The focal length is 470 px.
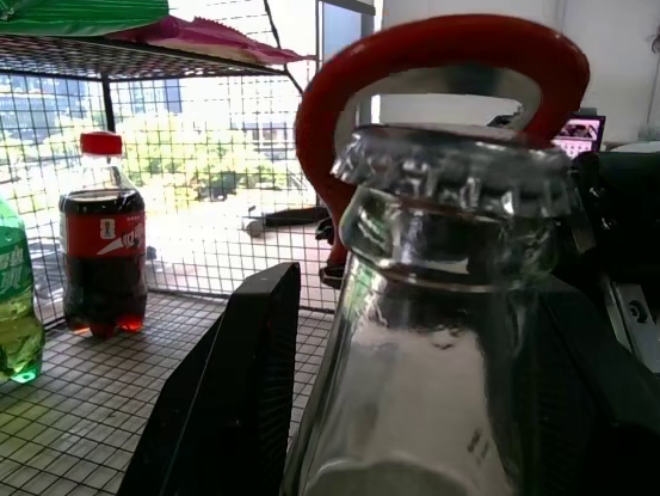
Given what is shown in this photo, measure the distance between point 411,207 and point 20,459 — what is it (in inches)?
11.05

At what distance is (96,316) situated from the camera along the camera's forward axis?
377 mm

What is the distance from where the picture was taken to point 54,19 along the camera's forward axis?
0.168 metres

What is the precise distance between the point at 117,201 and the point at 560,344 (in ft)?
1.160

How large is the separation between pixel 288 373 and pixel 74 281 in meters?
0.343

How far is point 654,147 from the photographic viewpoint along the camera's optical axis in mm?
149

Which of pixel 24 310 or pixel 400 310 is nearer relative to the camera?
pixel 400 310

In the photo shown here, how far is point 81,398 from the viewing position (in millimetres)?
304

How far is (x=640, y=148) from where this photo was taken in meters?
0.152

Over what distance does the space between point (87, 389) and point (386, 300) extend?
306mm

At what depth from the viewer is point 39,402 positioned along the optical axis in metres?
0.301

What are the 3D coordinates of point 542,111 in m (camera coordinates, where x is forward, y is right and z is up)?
(0.073, 0.034, 0.022)

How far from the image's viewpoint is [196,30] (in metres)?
0.238

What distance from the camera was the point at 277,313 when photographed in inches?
3.14

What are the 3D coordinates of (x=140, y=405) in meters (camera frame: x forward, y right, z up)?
(0.298, -0.118, -0.098)

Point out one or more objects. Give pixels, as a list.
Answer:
- crown cap (452,173)

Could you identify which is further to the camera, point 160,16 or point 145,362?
point 145,362

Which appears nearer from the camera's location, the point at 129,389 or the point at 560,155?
the point at 560,155
